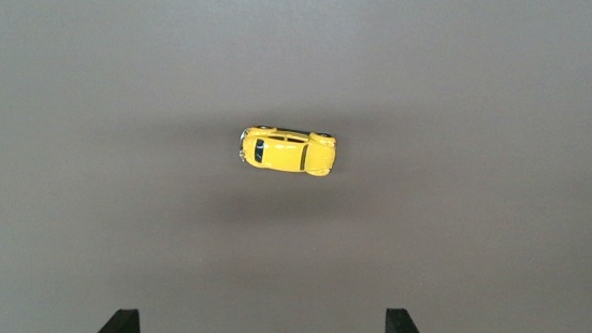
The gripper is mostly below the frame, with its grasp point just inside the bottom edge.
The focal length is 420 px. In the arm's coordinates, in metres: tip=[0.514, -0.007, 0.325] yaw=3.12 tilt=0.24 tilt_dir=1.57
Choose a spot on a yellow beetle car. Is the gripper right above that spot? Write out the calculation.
Yellow beetle car: pixel (266, 147)
Spot straight below the gripper: (279, 121)
Offset right in the picture: about -0.014 m
Offset up in the picture: about -0.020 m
Picture right, in the arm's axes = (cos(yaw), sin(yaw)) = (cos(3.12), sin(3.12)) = (-1.000, 0.022)
Picture up, in the arm's axes = (-sin(yaw), cos(yaw)) = (-0.022, -1.000)
Move = offset right * picture right + offset up * picture up = -0.014 * (-1.000, 0.022) + (-0.020) * (-0.022, -1.000) = (0.014, 0.020) m
Goal = tip + move = (0.514, -0.007) + (0.014, 0.020) = (0.528, 0.013) m
Distance to move = sqrt(0.014^2 + 0.020^2) = 0.024 m
Lined up (within 0.02 m)? 0.024 >= 0.02, so no
